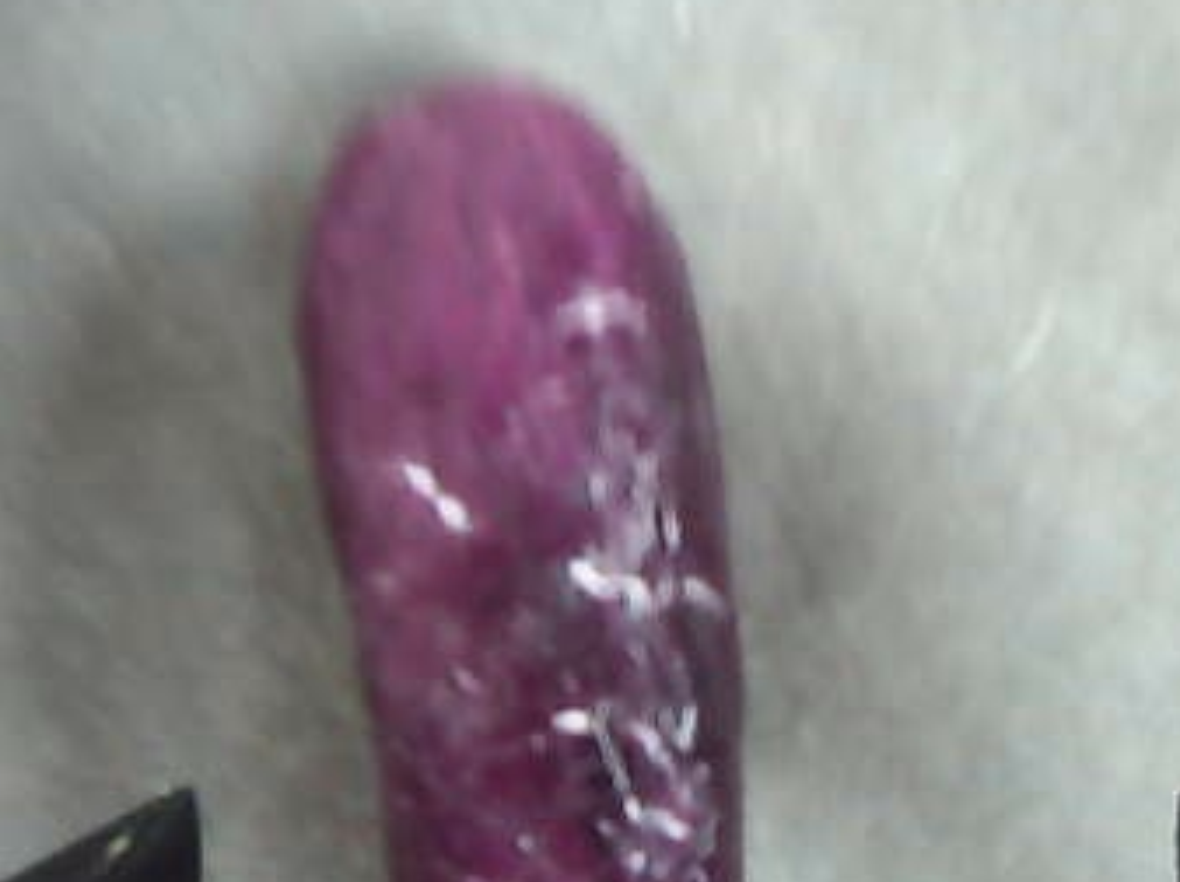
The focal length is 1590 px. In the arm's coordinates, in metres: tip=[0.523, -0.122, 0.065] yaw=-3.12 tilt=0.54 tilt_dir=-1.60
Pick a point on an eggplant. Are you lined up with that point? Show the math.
Eggplant: pixel (565, 796)
Where the gripper would land: (691, 833)
Offset right in the image: about -0.011 m
Offset up in the image: about 0.003 m
Image right, in the arm's axes = (cos(yaw), sin(yaw)) = (cos(-3.12), sin(-3.12)) = (-1.000, -0.022)
Image up, in the arm's axes = (-sin(yaw), cos(yaw)) = (0.022, -1.000)
Move = offset right * image right + offset up * image up = -0.011 * (-1.000, -0.022) + 0.003 * (0.022, -1.000) = (0.011, -0.003) m
Goal = tip + move = (0.523, -0.122) + (0.011, -0.003) = (0.534, -0.125) m
Length of the move = sqrt(0.011^2 + (-0.003)^2) = 0.011 m
Lined up (within 0.02 m)? 0.011 < 0.02, so yes
